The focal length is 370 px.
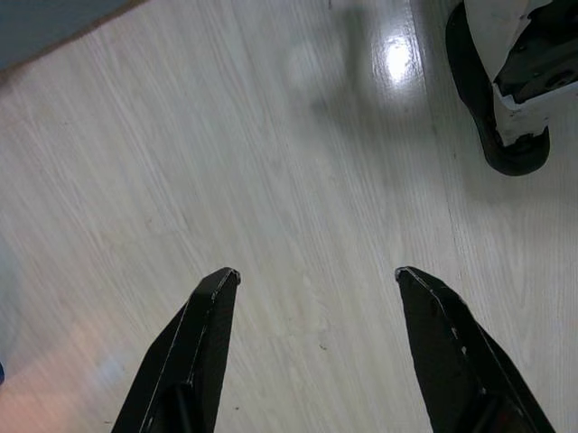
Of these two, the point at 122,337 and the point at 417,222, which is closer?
the point at 417,222

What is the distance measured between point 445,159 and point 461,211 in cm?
7.2

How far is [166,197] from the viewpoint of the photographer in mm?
533

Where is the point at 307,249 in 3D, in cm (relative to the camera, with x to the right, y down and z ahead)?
(2.1, 5.0, 51.9)

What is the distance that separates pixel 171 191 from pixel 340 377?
0.40m

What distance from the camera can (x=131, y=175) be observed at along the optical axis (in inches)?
21.10

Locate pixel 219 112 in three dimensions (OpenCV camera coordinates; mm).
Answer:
(-93, -130, 470)

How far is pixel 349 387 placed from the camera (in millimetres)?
596

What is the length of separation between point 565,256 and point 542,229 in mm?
48

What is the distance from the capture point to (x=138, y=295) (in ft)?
2.02

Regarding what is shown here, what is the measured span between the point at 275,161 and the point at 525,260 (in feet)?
1.13

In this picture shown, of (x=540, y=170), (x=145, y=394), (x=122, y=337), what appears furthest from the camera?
(x=122, y=337)

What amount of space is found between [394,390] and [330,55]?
19.70 inches

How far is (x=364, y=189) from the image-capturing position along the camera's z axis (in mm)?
472

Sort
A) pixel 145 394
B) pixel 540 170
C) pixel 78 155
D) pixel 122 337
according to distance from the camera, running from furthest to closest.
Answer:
1. pixel 122 337
2. pixel 78 155
3. pixel 540 170
4. pixel 145 394

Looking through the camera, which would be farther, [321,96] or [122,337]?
[122,337]

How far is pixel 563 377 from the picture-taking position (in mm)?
510

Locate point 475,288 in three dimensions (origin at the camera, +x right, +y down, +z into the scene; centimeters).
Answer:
(24.5, 9.9, 49.0)

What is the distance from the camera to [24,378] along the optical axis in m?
0.82

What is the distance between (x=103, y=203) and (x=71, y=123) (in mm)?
124

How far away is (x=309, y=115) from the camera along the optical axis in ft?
1.49

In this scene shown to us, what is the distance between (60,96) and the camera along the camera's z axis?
0.51 metres
